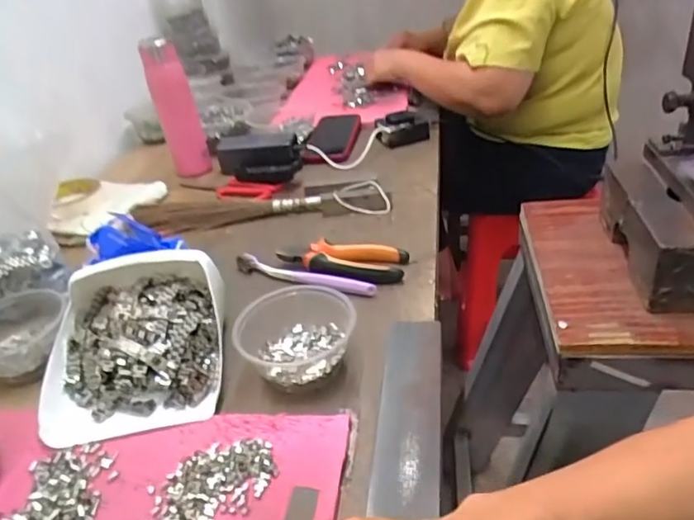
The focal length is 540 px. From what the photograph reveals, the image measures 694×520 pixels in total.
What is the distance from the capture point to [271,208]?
2.460ft

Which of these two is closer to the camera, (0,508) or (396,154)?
(0,508)

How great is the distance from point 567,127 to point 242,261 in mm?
745

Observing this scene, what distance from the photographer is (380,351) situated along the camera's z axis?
49.7cm

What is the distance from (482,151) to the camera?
44.23 inches

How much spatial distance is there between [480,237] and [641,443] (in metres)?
1.040

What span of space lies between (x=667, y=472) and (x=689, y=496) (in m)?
0.016

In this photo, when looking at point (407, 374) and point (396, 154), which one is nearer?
point (407, 374)

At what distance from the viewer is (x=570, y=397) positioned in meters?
0.563

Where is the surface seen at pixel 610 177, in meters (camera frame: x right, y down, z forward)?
(0.317, -0.100, 0.652)

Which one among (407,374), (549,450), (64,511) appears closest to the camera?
(64,511)

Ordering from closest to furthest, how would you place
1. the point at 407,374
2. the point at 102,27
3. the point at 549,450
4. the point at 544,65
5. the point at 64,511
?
the point at 64,511, the point at 407,374, the point at 549,450, the point at 544,65, the point at 102,27

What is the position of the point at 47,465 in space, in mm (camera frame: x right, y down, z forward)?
(-232, 160, 420)

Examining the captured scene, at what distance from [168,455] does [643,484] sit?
1.083ft

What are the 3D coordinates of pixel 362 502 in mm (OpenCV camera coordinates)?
(11, 171, 381)

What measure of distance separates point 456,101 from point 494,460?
0.740m

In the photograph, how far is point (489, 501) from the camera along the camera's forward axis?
32.4 cm

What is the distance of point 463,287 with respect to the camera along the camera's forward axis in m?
1.432

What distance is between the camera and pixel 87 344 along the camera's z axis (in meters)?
0.500

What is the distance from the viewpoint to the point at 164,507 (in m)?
0.380

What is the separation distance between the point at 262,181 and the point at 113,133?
0.454 meters

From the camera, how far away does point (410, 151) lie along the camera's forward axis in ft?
2.957

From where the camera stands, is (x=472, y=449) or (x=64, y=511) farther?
(x=472, y=449)
